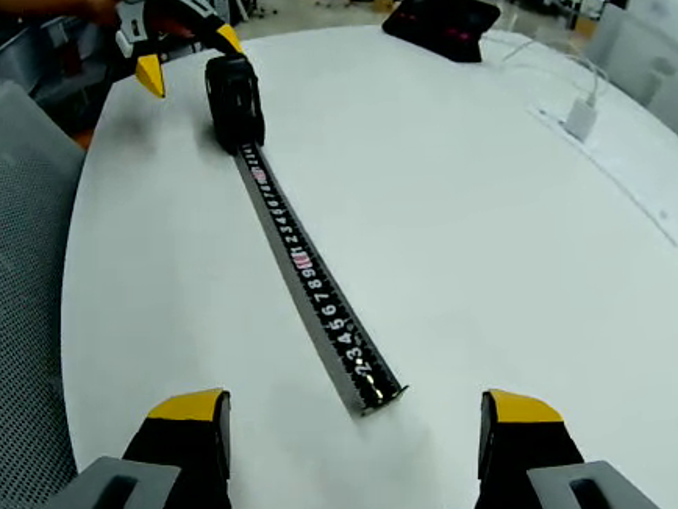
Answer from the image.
Q: What depth does the camera see the point at (324, 352) at?
[A] 7.0 inches [B] 4.1 inches
A: A
Q: Depth of the point at (555, 71) from the viewer?
[A] 18.6 inches [B] 8.6 inches
A: A
Q: How far apart, point to point, are the point at (324, 352) and the point at (555, 71)?
[A] 10.3 inches [B] 6.5 inches [C] 16.4 inches [D] 26.1 inches
A: D
